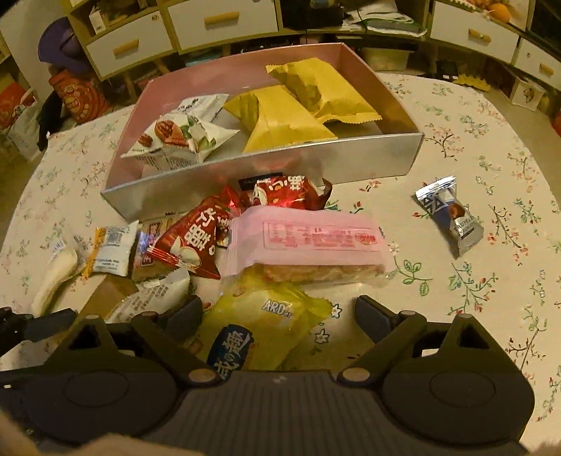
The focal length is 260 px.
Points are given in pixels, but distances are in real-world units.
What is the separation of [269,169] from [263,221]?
53mm

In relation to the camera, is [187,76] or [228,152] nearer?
[228,152]

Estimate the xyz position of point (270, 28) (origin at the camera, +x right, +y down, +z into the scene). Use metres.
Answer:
(-0.024, -0.728, 0.692)

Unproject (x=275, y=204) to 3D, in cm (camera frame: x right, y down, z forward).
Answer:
(-0.2, -2.1, 16.5)

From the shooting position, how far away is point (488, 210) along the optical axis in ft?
0.574

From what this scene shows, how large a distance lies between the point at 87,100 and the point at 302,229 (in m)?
1.374

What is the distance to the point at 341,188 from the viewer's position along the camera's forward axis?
19.8 cm

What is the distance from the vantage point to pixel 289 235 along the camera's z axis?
0.135 meters

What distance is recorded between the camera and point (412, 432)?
0.114 feet

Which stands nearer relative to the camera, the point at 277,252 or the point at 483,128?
the point at 277,252

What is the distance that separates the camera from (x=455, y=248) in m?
0.164

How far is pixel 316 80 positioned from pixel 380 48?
2.824 ft

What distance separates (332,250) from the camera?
0.140 metres

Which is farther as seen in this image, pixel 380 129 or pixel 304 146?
pixel 380 129

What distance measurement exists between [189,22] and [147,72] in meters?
0.313

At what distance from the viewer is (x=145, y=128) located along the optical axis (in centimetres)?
24.7

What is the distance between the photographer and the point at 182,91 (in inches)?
11.27

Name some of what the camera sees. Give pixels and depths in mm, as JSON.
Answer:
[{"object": "pink packet", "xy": [309, 239], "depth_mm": 137}, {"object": "silver box", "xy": [281, 165], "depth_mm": 174}, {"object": "silver-blue truffle", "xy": [452, 218], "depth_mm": 159}, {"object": "yellow packet", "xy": [256, 309], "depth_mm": 138}]
